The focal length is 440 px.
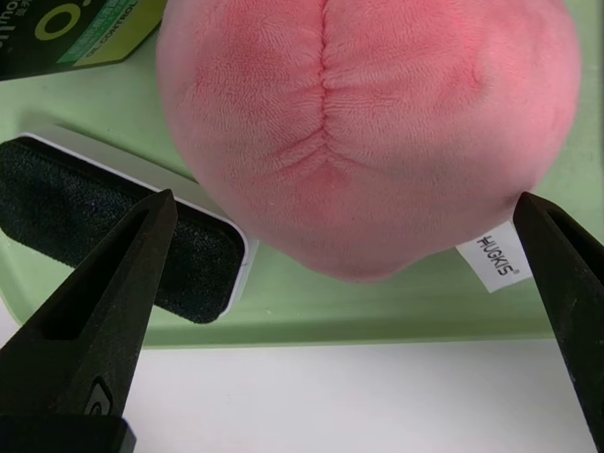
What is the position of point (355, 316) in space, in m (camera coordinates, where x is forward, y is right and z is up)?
(0.228, 0.027, -0.046)

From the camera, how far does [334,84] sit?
10.8 cm

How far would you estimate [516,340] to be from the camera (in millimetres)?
212

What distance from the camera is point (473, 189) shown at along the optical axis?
0.119 meters

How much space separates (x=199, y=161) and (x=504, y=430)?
0.719ft

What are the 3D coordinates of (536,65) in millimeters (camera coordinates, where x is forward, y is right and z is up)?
(110, 59, 40)

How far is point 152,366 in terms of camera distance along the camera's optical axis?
0.935ft

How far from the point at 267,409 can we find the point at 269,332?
0.064 meters

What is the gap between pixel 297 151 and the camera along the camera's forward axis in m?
0.115

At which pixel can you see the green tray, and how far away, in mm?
(275,328), 243 mm

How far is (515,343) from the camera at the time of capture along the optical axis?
21.3 cm

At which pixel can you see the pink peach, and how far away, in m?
(366, 114), 0.109 m

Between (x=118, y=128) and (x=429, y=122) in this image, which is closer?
(x=429, y=122)

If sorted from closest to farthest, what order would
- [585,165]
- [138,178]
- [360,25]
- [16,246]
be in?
[360,25]
[585,165]
[138,178]
[16,246]

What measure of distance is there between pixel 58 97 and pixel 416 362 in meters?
0.228

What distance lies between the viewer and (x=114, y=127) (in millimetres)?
220

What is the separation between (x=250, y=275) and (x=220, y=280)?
0.036m

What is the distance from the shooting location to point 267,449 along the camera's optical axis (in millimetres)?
289

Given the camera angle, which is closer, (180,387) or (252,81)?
(252,81)
